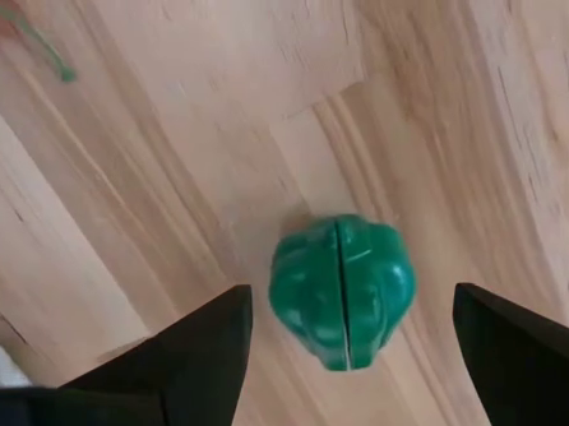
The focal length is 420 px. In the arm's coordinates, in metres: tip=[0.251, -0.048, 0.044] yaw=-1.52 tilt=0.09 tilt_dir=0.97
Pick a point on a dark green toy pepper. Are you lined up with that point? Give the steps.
Dark green toy pepper: pixel (343, 278)
Spot straight below the gripper: (358, 275)
Error right in the image ≈ -0.004 m
Error up in the image ≈ -0.002 m
Image right, in the arm's axes = (cos(yaw), sin(yaw)) = (cos(-1.52), sin(-1.52)) = (0.051, -0.999)
Image up, in the arm's axes = (-sin(yaw), cos(yaw)) = (0.999, 0.051)
Move = error right · image right + error up · image up = -0.004 · (0.051, -0.999) + (-0.002) · (0.999, 0.051) = (-0.002, 0.004) m
Goal = tip + move = (0.251, -0.048) + (-0.002, 0.004) = (0.249, -0.044) m
Length of the move = √((-0.002)² + 0.004²) = 0.004 m
Lined up (within 0.02 m)? 0.004 < 0.02, so yes
